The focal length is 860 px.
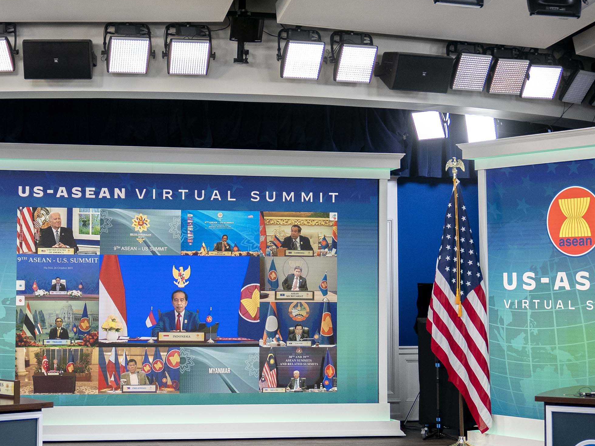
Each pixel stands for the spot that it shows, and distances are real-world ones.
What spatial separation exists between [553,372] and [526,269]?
103 centimetres

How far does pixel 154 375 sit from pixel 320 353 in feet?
6.22

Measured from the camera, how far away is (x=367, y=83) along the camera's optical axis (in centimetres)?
882

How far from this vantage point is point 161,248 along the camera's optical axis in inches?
371

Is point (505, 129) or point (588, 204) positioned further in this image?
point (505, 129)

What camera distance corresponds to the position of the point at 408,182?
11.4 meters

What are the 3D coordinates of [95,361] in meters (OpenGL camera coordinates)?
(-2.18, -1.50, -9.16)

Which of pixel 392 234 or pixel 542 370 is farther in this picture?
pixel 392 234

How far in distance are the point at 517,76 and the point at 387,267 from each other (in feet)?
8.91

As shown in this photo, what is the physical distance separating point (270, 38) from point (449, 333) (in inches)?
136

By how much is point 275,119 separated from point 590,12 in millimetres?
3596

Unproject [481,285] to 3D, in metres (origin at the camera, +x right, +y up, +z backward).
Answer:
(1.81, -0.62, -8.83)

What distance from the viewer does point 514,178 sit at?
29.7ft

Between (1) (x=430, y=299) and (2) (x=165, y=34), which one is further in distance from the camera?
(1) (x=430, y=299)

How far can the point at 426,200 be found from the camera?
1143 cm

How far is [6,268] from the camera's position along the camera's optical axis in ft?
29.6

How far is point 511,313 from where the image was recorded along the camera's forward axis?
9.02 metres

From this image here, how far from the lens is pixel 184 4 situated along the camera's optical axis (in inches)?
293

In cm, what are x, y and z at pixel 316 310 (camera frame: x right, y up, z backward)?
(20, -99, -987)

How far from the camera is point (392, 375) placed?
35.5 feet

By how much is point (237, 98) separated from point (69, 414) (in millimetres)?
3788
